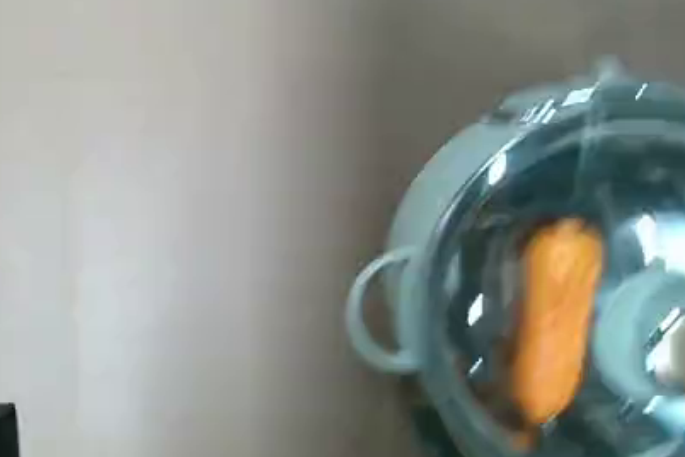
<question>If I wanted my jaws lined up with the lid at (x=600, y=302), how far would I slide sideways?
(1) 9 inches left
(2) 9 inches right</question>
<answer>2</answer>
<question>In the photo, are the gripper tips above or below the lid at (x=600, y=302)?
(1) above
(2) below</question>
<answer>2</answer>
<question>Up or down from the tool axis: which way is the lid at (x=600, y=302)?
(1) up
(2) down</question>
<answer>2</answer>
